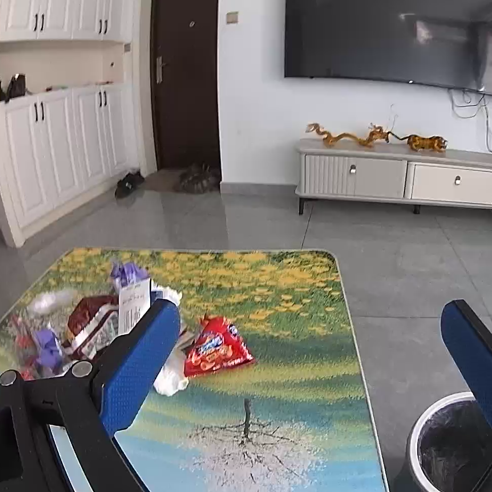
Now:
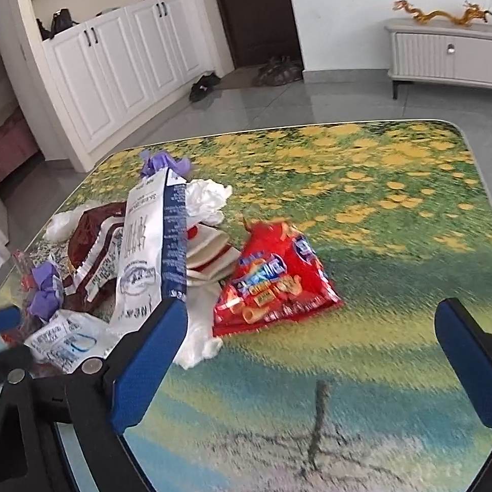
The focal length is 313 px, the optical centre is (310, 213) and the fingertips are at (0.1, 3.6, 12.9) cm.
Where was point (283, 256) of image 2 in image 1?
[222, 334]
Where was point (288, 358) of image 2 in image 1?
[227, 388]
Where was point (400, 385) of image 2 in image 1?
[289, 398]
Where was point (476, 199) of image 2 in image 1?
[336, 304]
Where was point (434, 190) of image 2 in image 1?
[310, 299]
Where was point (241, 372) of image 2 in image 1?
[202, 396]
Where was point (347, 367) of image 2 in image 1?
[259, 391]
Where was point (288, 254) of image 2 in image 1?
[225, 334]
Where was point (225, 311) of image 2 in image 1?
[190, 363]
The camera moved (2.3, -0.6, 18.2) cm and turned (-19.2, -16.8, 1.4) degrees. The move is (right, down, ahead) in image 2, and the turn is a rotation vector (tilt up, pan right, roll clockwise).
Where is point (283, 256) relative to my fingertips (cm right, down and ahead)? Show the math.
In image 1: (222, 334)
Lens distortion: too large to triangulate
Depth by eye: about 19.7 cm
Right of the camera = (x - centre x) * depth / focal length = (283 - 310) * 19.7 / 313 = -1.7 cm
Down from the camera = (y - centre y) * depth / focal length = (256 - 213) * 19.7 / 313 = 2.7 cm
Offset = (right, down, depth) - fingertips = (-1.7, 2.7, 19.7) - (0.1, 3.6, 12.9) = (-1.8, -0.9, 6.8) cm
Between the fingers? no
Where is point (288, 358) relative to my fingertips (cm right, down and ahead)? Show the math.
In image 1: (227, 388)
Lens distortion: too large to triangulate
Depth by eye: about 18.0 cm
Right of the camera: about -1.4 cm
Down from the camera: about 9.0 cm
Offset = (right, down, depth) - fingertips = (-1.4, 9.0, 18.0) - (0.1, 3.6, 12.9) = (-1.5, 5.4, 5.1) cm
Between the fingers? no
